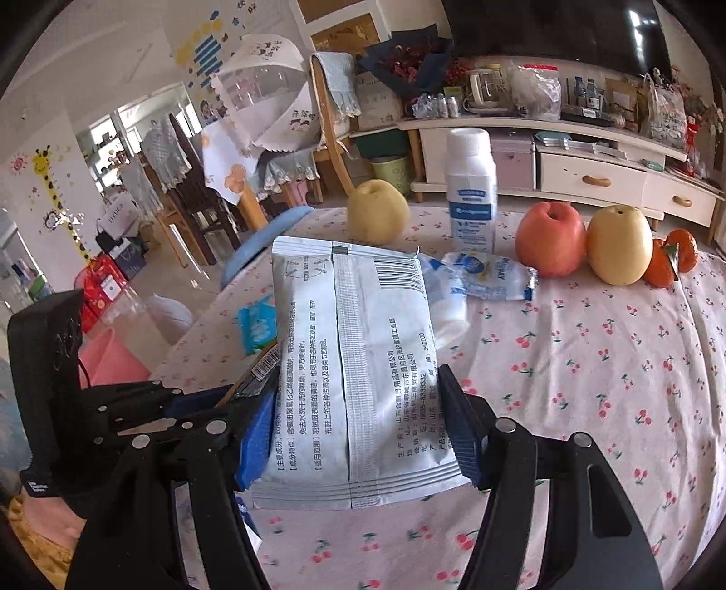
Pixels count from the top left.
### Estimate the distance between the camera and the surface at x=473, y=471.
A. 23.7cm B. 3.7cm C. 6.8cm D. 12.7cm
C

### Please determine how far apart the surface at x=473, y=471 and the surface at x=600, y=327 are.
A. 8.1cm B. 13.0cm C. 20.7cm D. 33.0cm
C

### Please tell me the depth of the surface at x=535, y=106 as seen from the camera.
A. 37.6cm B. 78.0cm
B

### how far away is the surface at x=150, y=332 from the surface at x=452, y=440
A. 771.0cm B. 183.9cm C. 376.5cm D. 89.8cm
B

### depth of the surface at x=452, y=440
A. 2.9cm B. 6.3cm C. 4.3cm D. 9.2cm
D

